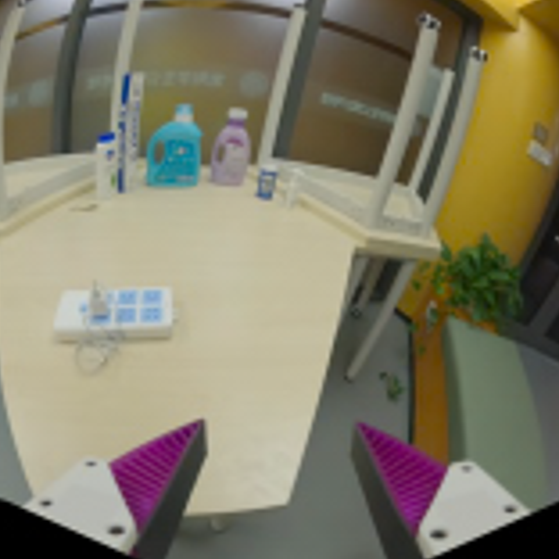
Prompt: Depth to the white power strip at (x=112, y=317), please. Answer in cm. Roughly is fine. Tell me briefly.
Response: From the lens, the white power strip at (x=112, y=317) is about 43 cm away.

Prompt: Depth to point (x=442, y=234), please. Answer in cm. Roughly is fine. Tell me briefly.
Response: From the lens, point (x=442, y=234) is about 161 cm away.

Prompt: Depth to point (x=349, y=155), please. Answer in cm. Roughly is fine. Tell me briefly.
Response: From the lens, point (x=349, y=155) is about 144 cm away.

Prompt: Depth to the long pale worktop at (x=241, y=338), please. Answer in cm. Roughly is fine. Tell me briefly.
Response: From the lens, the long pale worktop at (x=241, y=338) is about 50 cm away.

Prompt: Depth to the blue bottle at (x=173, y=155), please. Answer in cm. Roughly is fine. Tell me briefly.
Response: From the lens, the blue bottle at (x=173, y=155) is about 90 cm away.

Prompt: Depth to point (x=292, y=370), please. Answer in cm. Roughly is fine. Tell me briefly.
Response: From the lens, point (x=292, y=370) is about 46 cm away.

